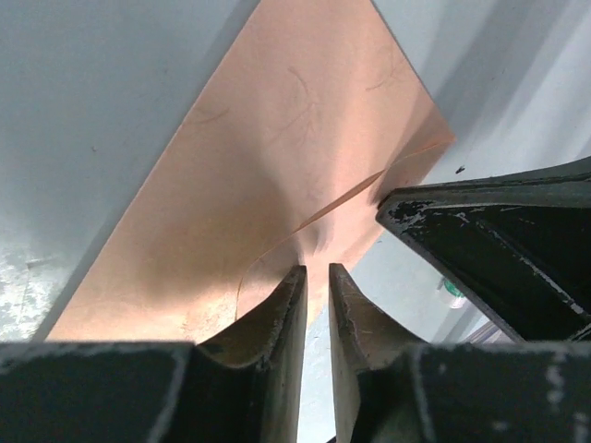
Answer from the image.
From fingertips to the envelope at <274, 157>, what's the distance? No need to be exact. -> Approximately 0.06 meters.
